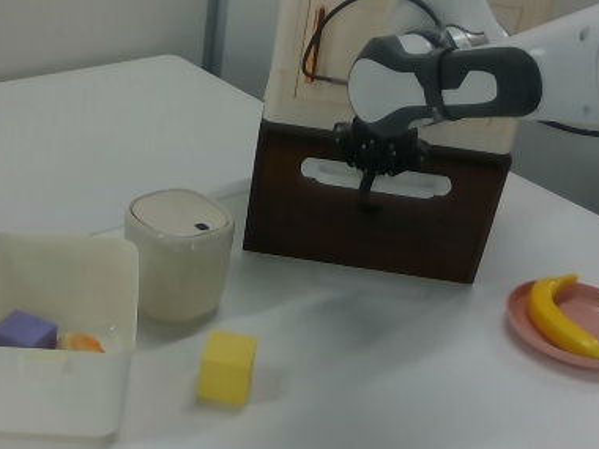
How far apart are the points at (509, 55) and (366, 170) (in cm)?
44.4
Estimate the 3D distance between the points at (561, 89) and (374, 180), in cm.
48.3
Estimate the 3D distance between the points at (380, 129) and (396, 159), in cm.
26.6
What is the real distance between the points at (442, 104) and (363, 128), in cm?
30.9
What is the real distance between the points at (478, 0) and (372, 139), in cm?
24.9
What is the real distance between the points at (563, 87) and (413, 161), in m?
0.429
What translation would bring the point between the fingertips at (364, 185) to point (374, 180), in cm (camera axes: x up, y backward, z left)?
0.4, 2.1, -0.9
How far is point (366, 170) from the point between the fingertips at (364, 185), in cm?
4.1
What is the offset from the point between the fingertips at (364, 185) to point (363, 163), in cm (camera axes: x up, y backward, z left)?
2.3, 4.8, 1.1
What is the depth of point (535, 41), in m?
0.811
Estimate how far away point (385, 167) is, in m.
1.254
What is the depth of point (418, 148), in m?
1.218
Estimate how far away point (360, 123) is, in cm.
120.0
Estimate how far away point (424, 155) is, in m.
1.214
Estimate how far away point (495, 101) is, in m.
0.840
